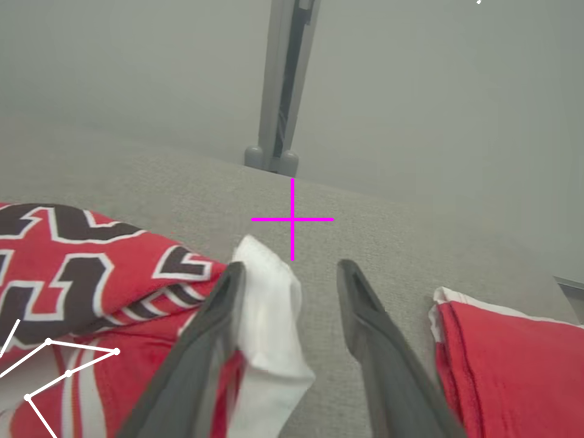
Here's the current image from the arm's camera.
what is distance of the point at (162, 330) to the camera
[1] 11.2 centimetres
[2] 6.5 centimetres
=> [1] 11.2 centimetres
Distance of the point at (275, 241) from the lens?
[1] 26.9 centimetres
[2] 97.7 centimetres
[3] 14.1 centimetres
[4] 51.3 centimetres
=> [1] 26.9 centimetres
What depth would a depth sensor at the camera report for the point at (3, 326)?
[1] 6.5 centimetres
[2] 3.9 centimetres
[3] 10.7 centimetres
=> [3] 10.7 centimetres
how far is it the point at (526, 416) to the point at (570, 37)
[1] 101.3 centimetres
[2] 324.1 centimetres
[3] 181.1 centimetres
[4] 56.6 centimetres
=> [4] 56.6 centimetres
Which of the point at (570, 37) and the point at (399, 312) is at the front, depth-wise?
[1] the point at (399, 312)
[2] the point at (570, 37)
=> [1] the point at (399, 312)
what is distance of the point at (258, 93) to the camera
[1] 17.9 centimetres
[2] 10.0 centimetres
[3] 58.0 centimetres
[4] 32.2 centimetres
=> [3] 58.0 centimetres
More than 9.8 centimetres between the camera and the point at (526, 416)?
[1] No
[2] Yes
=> [2] Yes
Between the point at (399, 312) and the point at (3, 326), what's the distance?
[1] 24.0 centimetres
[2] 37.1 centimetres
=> [1] 24.0 centimetres
